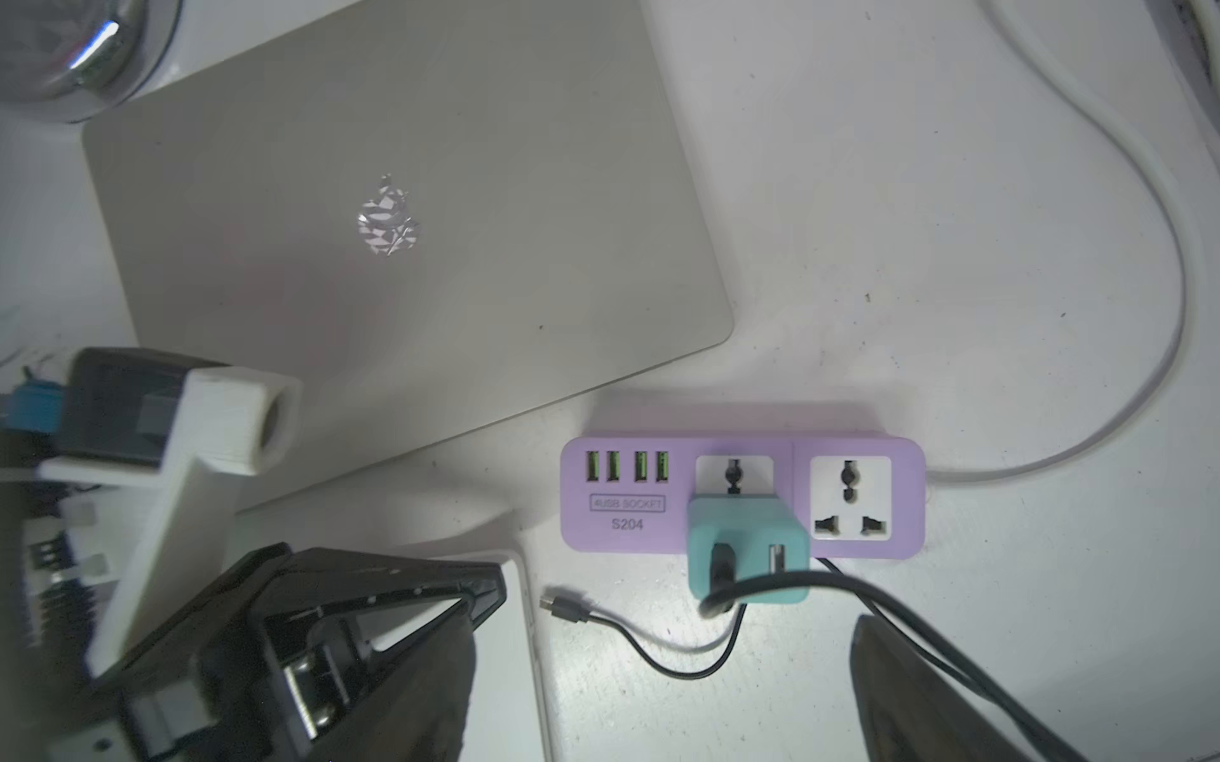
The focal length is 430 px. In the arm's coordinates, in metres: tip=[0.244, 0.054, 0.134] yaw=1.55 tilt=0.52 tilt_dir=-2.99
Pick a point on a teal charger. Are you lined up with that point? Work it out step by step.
Teal charger: pixel (746, 550)
Where the gripper would land: (648, 528)
Gap right in the picture ≈ 0.034 m
Gap up in the picture ≈ 0.006 m, after correcting for the viewing angle (in raw pixels, the point is below the landing spot)
Picture right, in the arm's axes = (cos(yaw), sin(yaw)) = (cos(1.55), sin(1.55)) = (0.021, 1.000)
Picture up, in the arm's axes = (-sin(yaw), cos(yaw)) = (-1.000, 0.021)
Move = gap right × picture right + gap up × picture up = 0.034 × (0.021, 1.000) + 0.006 × (-1.000, 0.021) = (-0.005, 0.034) m
New position = tip + move = (0.244, 0.054) + (-0.005, 0.034) = (0.239, 0.088) m
Length of the move = √((-0.005)² + 0.034²) = 0.034 m
Lined up (within 0.02 m)? 0.034 ≥ 0.02, so no
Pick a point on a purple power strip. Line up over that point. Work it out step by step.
Purple power strip: pixel (627, 491)
Where the gripper would land: (648, 528)
Gap right in the picture ≈ -0.008 m
Gap up in the picture ≈ 0.014 m
Picture right, in the arm's axes = (cos(yaw), sin(yaw)) = (cos(1.55), sin(1.55)) = (0.021, 1.000)
Picture up, in the arm's axes = (-sin(yaw), cos(yaw)) = (-1.000, 0.021)
Move = gap right × picture right + gap up × picture up = -0.008 × (0.021, 1.000) + 0.014 × (-1.000, 0.021) = (-0.014, -0.008) m
New position = tip + move = (0.244, 0.054) + (-0.014, -0.008) = (0.230, 0.046) m
Length of the move = √((-0.014)² + (-0.008)²) = 0.016 m
Lined up to begin with (within 0.02 m)? 0.016 < 0.02, so yes
